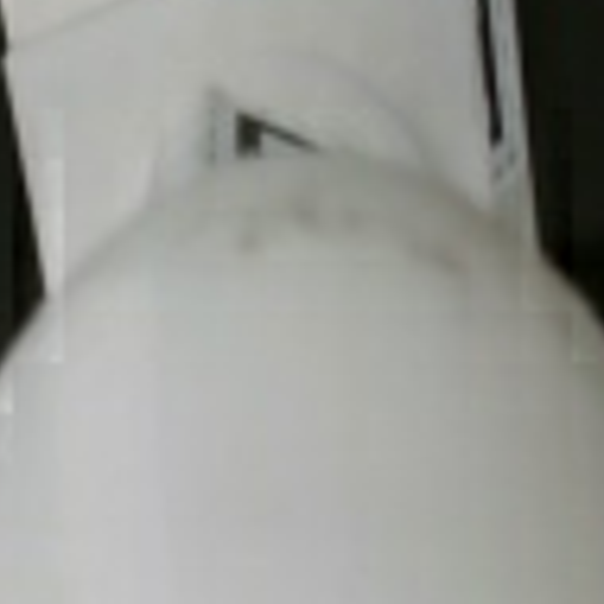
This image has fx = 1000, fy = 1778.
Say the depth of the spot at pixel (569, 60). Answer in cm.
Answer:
The depth is 18.5 centimetres.
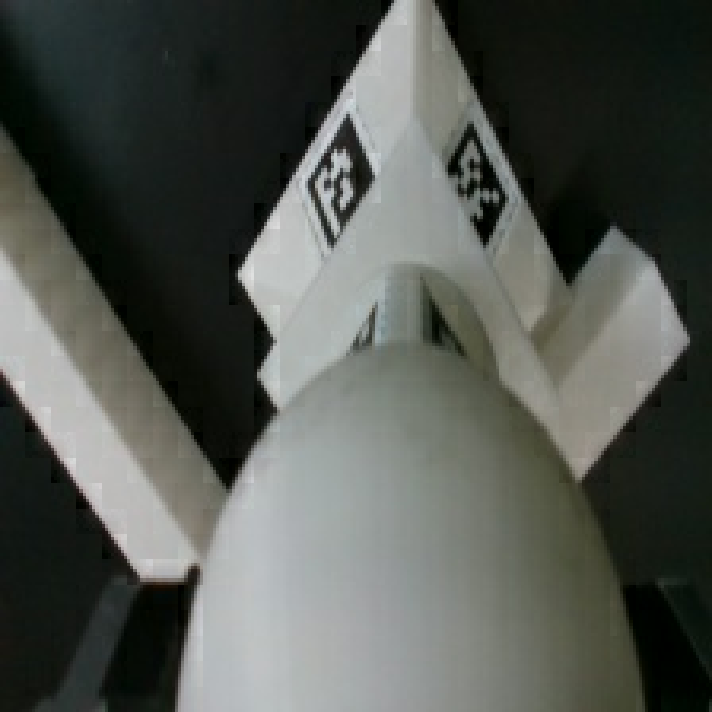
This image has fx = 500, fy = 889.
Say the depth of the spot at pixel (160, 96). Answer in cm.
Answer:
The depth is 18.1 centimetres.
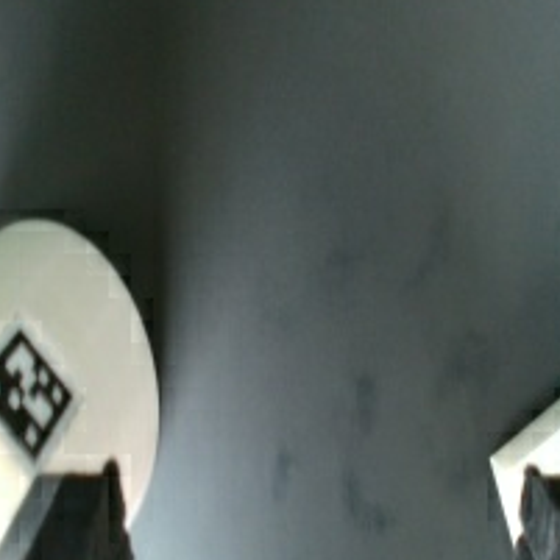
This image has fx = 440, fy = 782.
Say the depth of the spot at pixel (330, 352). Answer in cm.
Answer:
The depth is 17.8 centimetres.
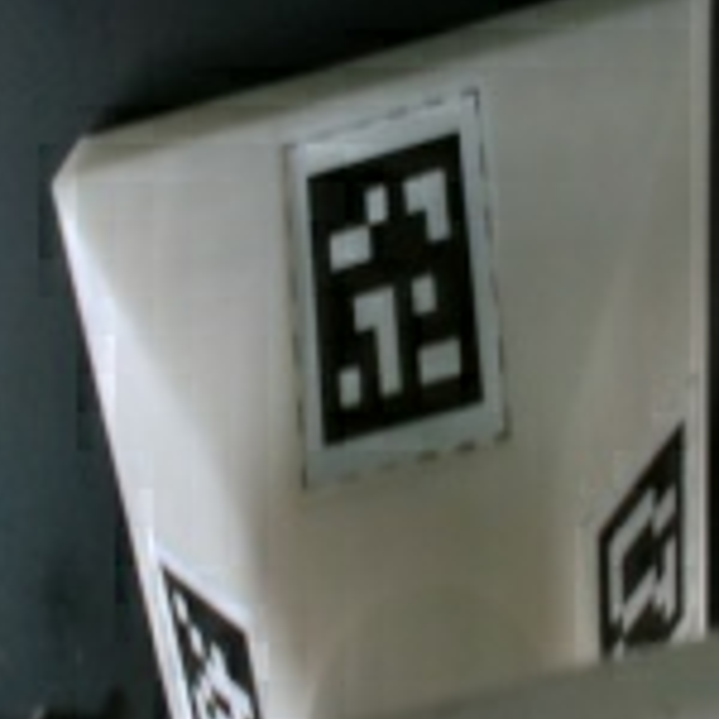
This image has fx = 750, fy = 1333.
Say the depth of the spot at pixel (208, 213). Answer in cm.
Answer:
The depth is 10.3 centimetres.
